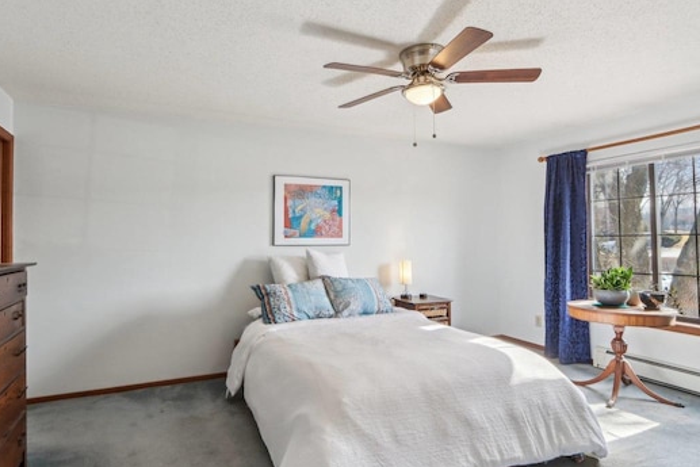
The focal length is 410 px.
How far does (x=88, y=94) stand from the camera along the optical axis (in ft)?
9.87

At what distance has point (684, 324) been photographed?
140 inches

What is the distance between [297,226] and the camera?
4.06m

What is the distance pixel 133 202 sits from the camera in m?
3.43

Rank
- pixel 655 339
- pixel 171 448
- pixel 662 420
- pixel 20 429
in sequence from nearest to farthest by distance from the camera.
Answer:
pixel 20 429, pixel 171 448, pixel 662 420, pixel 655 339

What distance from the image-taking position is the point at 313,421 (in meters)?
1.79

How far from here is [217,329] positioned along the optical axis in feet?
12.1

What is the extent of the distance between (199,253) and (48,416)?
1.66m

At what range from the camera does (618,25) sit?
227cm

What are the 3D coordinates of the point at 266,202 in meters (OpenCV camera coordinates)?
(-0.84, -0.30, 3.95)

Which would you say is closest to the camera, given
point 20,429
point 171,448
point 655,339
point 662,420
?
point 20,429

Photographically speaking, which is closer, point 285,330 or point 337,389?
point 337,389

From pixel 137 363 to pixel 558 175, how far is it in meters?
4.48

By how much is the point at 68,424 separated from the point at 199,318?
1.25 metres

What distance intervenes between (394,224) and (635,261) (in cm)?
228

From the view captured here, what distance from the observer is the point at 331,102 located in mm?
3340

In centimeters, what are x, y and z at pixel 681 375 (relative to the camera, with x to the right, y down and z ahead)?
(269, 117, 349)

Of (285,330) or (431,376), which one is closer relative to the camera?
(431,376)

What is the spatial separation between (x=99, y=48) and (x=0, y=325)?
165cm

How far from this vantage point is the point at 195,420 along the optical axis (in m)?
2.79

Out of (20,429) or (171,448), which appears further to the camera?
(171,448)

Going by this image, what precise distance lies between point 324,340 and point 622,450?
1887mm

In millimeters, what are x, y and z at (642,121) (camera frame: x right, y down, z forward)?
(2576, -993, 3824)
